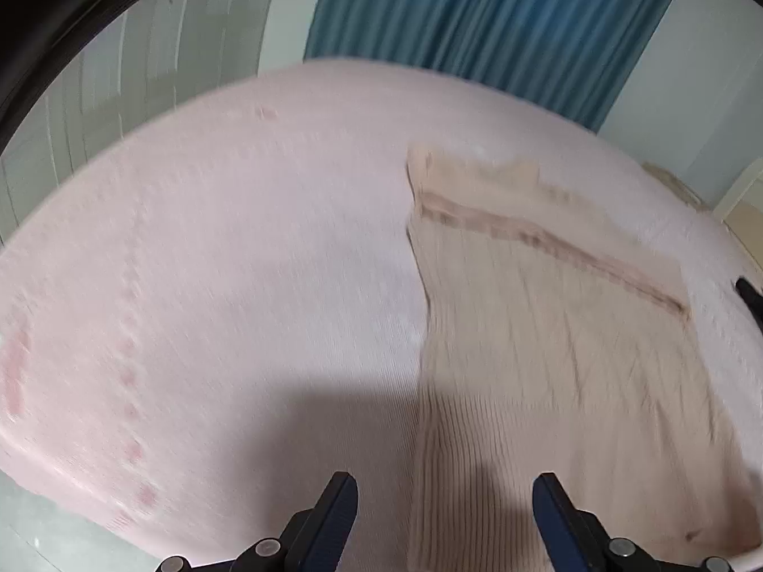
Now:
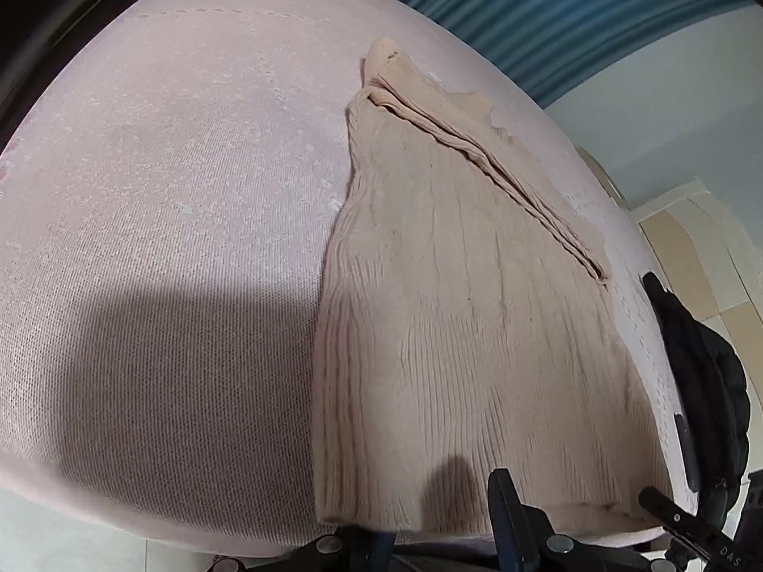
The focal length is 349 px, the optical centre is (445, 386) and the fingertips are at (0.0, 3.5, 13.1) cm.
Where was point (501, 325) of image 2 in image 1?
[578, 400]
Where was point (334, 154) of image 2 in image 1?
[408, 285]
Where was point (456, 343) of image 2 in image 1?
[540, 428]
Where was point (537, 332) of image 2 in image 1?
[613, 393]
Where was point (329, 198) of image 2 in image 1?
[411, 334]
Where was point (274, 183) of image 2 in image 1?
[365, 333]
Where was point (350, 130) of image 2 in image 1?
[415, 253]
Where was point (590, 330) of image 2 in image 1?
[670, 372]
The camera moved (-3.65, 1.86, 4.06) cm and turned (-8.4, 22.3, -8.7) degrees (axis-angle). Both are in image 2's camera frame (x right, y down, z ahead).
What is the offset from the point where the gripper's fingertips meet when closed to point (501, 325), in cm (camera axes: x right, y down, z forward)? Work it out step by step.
Same point in image 1: (578, 400)
Lens distortion: small
Corrected for the turn = (578, 400) rotated by (8.4, -22.3, 8.7) degrees = (437, 358)
Parallax in x = 437 - 501 = -64 px
Pixels from centre = 437 - 445 = -8 px
Depth = (focal length · move right - pixels from centre · move ahead) / parallax = (349 · (-3.65) - (-8) · 4.06) / (-64) = (-1273.85 - (-32.48)) / (-64) = -1241.37 / (-64) = 19.4 cm
Right of the camera = (x - centre x) · depth / focal length = (501 - 445) · 19.4 / 349 = 3.1 cm
Down from the camera = (y - centre y) · depth / focal length = (325 - 386) · 19.4 / 349 = -3.4 cm
From the fingertips = (right, down, depth) - fingertips = (3.1, -3.4, 19.4) - (0.0, 3.5, 13.1) = (3.1, -6.9, 6.3) cm
Would closing now pinch that exact spot? no
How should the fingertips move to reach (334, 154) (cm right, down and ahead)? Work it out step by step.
Same point in image 1: (408, 285)
Lens distortion: too large to triangulate
Depth ≈ 15.7 cm
Right of the camera ≈ -6.2 cm
Down from the camera ≈ -13.1 cm
From the fingertips = (right, down, depth) - fingertips = (-6.2, -13.1, 15.7) - (0.0, 3.5, 13.1) = (-6.2, -16.6, 2.6) cm
Would closing now pinch that exact spot? no
